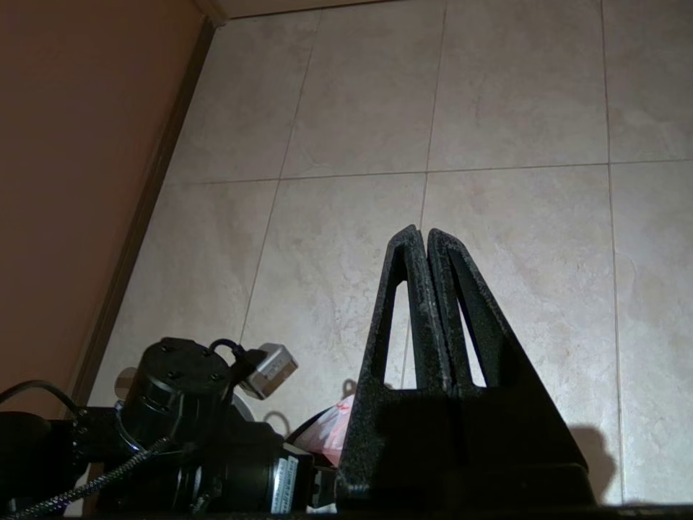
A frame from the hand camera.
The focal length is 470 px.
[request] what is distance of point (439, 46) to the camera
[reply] 34.0 inches
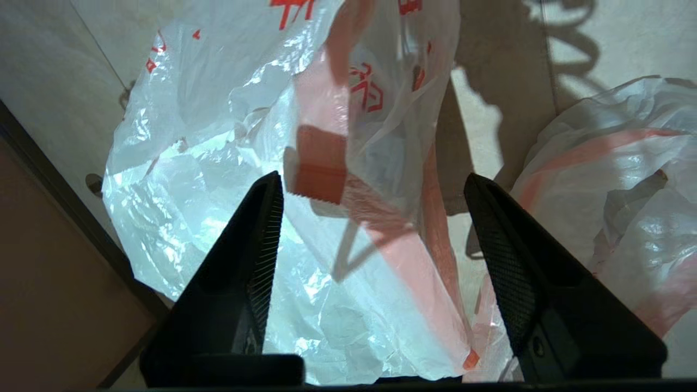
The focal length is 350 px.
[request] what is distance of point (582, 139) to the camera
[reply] 14.5 inches
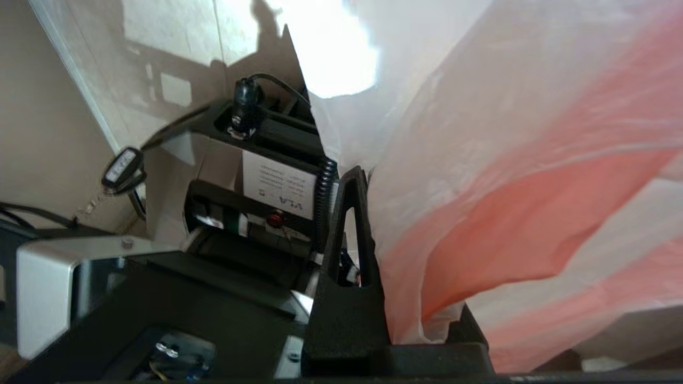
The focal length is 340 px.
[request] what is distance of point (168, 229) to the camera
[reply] 21.9 inches
